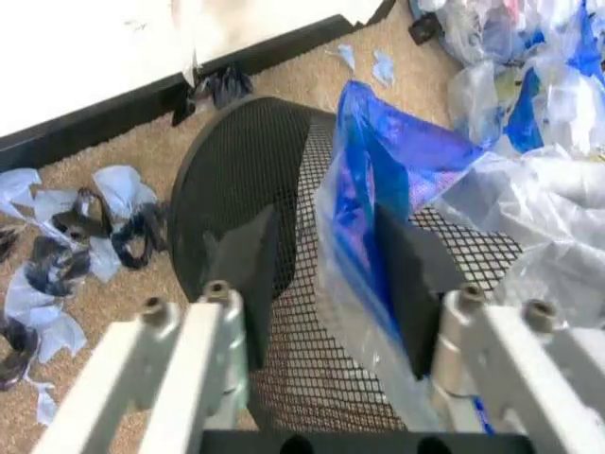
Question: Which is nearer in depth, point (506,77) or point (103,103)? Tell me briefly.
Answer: Point (103,103), by the look of it.

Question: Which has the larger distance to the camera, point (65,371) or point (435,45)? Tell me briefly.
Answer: Point (435,45) is the farther one.

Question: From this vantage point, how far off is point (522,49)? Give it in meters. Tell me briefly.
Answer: Around 0.702 m.

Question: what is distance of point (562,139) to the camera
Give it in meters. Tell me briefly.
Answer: Roughly 0.603 m from the viewpoint.

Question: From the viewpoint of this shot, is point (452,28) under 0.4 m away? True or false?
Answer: false

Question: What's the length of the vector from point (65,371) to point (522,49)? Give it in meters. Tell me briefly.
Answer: Roughly 0.943 m in a straight line.

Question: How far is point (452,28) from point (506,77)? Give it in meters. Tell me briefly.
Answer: The distance is about 0.162 m.

